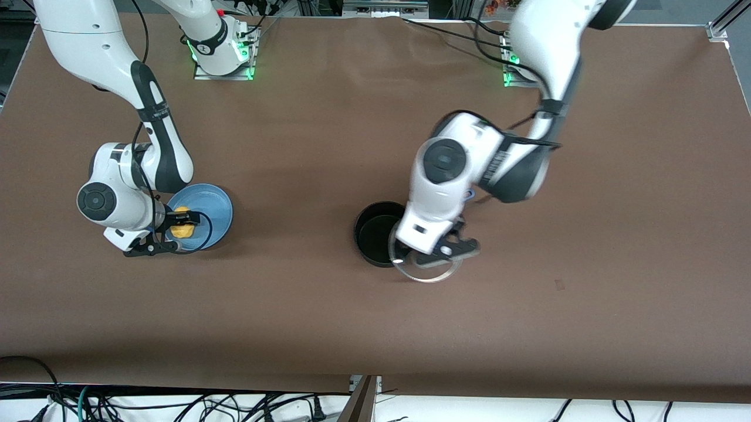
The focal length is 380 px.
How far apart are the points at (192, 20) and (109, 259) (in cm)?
70.5
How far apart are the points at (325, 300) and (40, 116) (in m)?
1.094
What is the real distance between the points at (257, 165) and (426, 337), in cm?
69.7
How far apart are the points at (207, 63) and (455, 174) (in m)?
1.033
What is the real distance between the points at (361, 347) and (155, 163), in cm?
64.0
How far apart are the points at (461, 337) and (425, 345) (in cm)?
9.6
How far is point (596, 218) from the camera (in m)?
1.102
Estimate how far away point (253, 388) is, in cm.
96.0
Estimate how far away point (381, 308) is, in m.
1.023
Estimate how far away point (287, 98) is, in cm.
122.8
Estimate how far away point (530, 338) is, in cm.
99.5
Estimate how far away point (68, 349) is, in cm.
98.9
